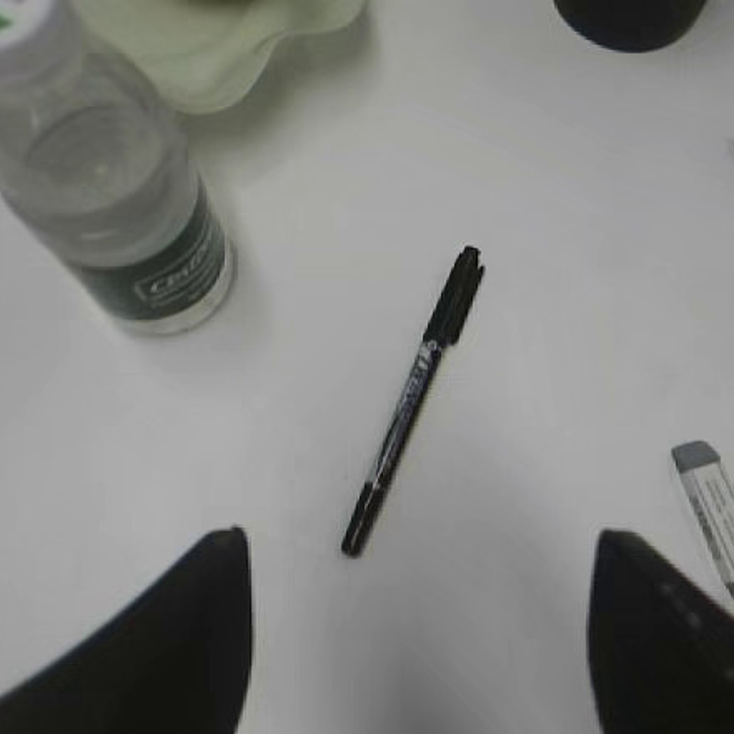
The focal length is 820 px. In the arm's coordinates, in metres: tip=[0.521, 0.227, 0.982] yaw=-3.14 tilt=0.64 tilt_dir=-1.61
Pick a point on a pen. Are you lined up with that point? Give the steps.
Pen: pixel (415, 400)
Spot straight below the gripper: (389, 604)
Error right in the image ≈ 0.009 m
Error up in the image ≈ 0.082 m
Image right, in the arm's axes = (cos(yaw), sin(yaw)) = (cos(-3.14), sin(-3.14)) = (-1.000, -0.002)
Image up, in the arm's axes = (-sin(yaw), cos(yaw)) = (0.002, -1.000)
Move = error right × image right + error up × image up = 0.009 × (-1.000, -0.002) + 0.082 × (0.002, -1.000) = (-0.009, -0.082) m
New position = tip + move = (0.521, 0.227) + (-0.009, -0.082) = (0.512, 0.145) m
Distance to move = √((-0.009)² + (-0.082)²) = 0.082 m
Lined up (within 0.02 m)? 0.082 ≥ 0.02, so no
